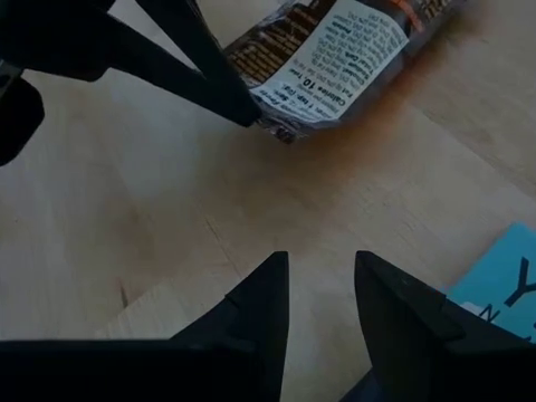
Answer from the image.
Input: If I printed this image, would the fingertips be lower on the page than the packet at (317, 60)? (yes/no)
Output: yes
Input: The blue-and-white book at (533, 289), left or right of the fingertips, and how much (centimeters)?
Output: 6.4 cm right
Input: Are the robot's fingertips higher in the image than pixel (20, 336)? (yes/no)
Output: yes
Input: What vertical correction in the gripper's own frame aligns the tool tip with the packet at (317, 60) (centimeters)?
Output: 5.8 cm up
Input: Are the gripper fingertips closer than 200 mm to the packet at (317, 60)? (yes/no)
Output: yes
